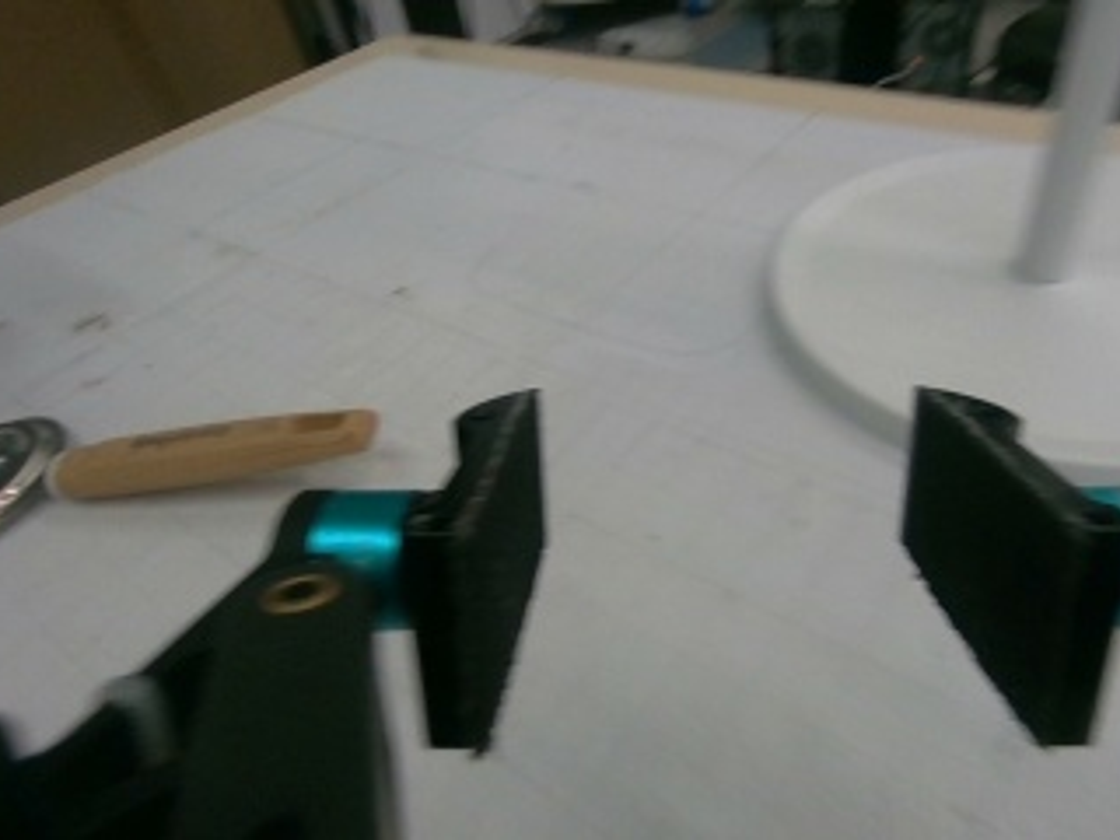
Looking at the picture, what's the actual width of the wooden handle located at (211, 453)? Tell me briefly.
Edge to edge, the wooden handle located at (211, 453) spans 19 millimeters.
